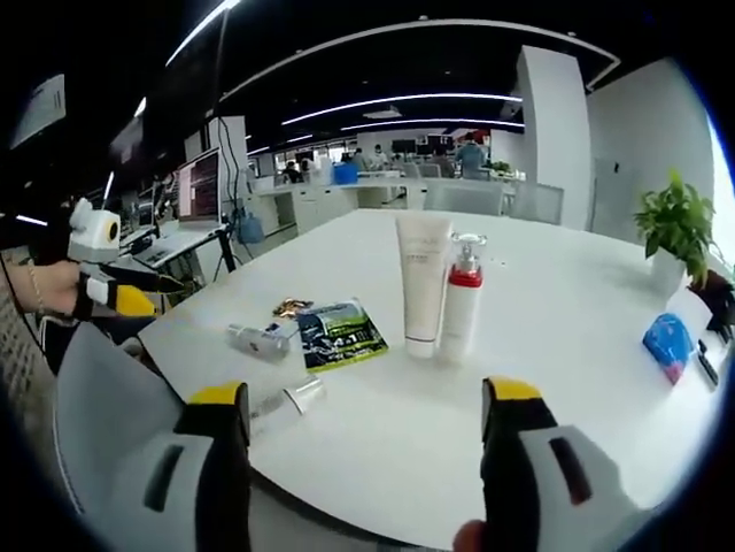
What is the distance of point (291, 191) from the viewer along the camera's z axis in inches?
119.11

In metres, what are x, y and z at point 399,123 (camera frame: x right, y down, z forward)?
(0.828, -3.716, 5.050)

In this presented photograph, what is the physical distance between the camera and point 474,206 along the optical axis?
112.9 cm

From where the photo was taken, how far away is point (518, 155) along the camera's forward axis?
4278 millimetres

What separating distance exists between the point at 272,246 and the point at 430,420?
11.005 ft

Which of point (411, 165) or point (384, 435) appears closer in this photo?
point (384, 435)

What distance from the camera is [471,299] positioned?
0.241 metres

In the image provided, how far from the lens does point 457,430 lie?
0.201 meters

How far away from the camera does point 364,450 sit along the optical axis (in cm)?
19.6

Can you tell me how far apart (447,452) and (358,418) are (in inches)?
4.08

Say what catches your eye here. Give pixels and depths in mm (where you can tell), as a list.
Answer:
- blue packet (668, 340)
- green-and-black sachet (340, 334): 365 mm
- potted plant (672, 219)
- clear bottle (262, 338)
- smaller bottle (289, 401): 225 mm
- red collar (465, 278): 237 mm

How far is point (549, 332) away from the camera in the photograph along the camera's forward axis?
0.987 feet

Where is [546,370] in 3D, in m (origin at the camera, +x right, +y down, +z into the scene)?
(0.245, 0.129, 0.240)

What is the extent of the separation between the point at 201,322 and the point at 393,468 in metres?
0.451

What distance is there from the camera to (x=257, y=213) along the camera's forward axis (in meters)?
3.426

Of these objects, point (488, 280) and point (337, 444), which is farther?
point (488, 280)

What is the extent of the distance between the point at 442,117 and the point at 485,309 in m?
6.001

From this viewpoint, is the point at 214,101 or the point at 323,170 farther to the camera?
the point at 323,170
